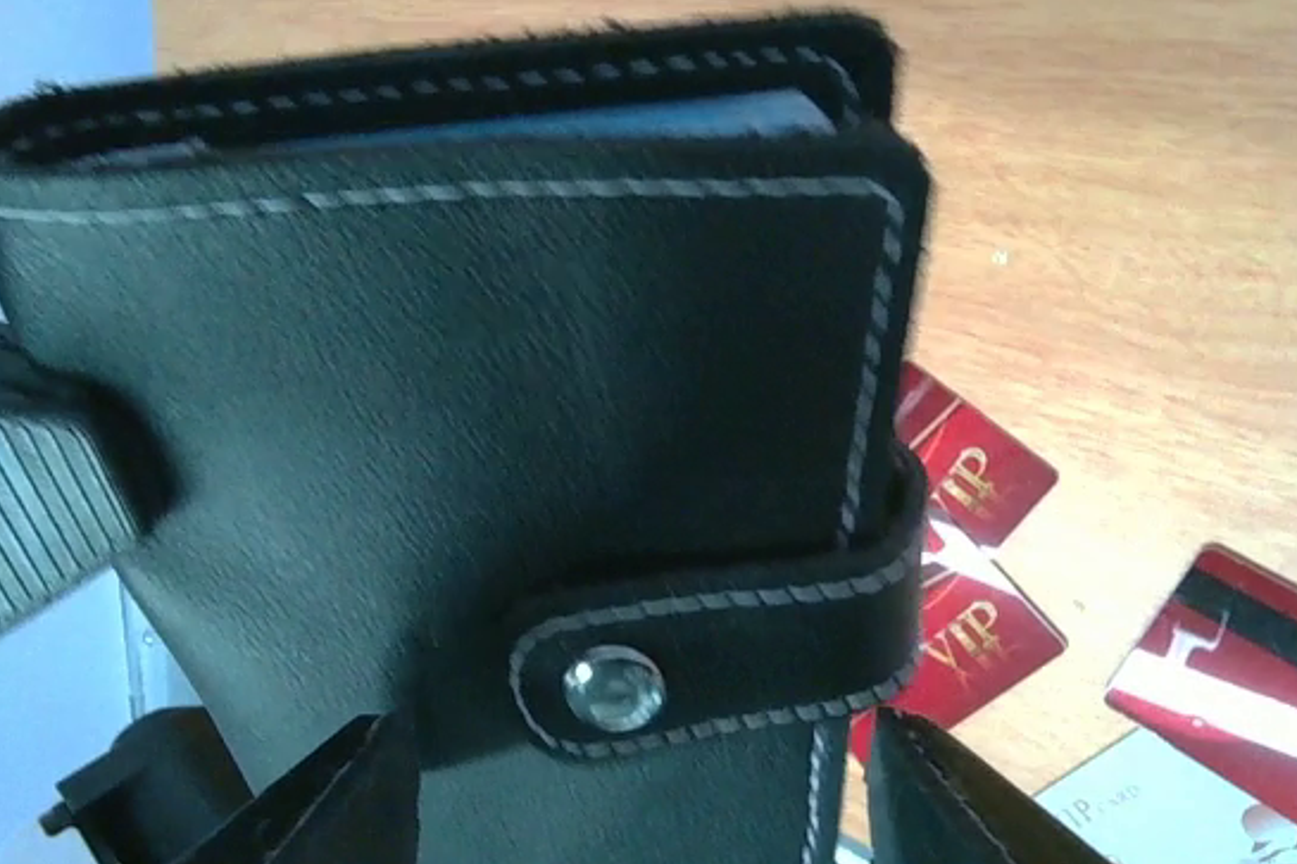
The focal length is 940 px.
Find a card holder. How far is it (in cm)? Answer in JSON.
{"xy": [512, 403], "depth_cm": 7.7}
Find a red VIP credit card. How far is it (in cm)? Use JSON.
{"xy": [988, 639], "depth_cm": 27.3}
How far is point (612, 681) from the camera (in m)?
0.086
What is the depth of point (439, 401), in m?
0.077
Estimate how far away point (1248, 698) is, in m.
0.234
